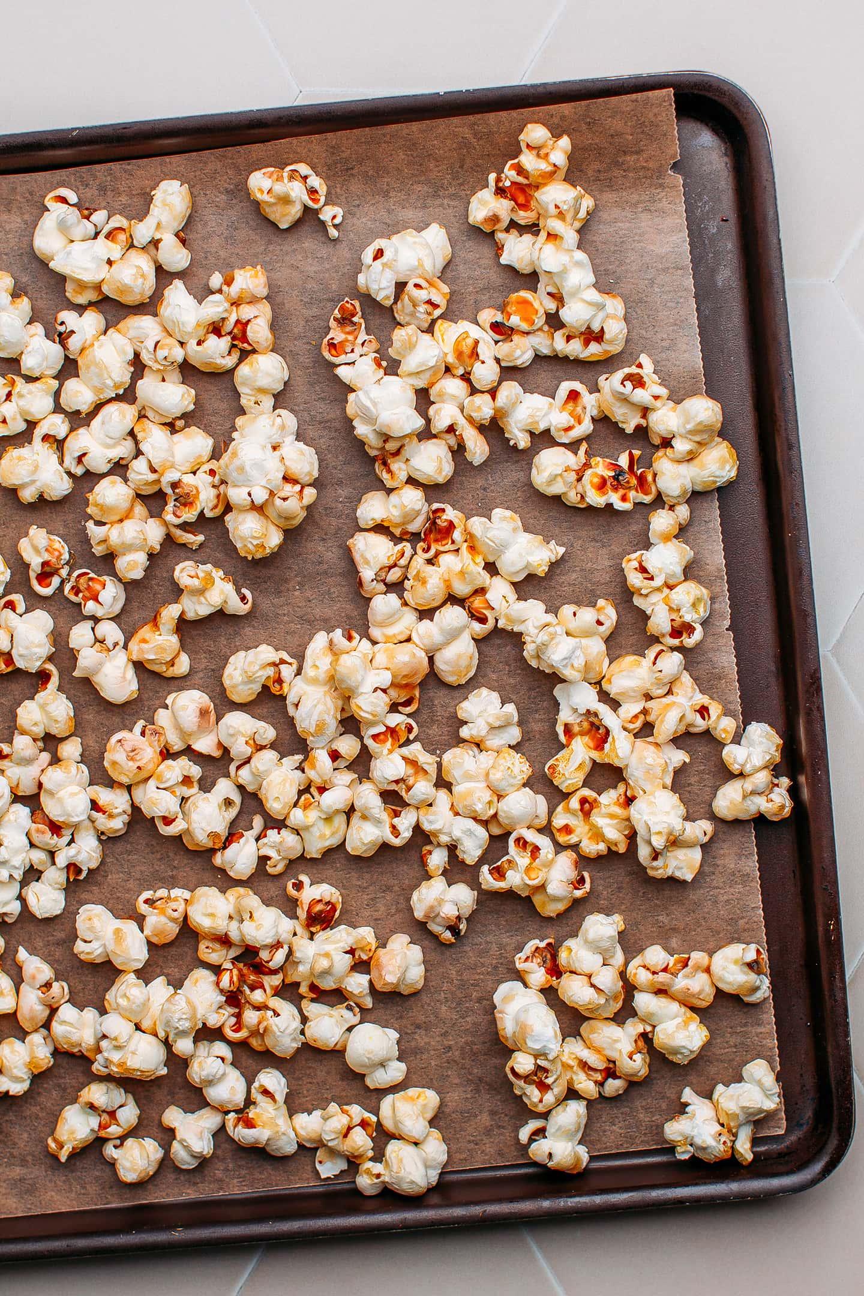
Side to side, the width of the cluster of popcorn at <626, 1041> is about 8 cm.
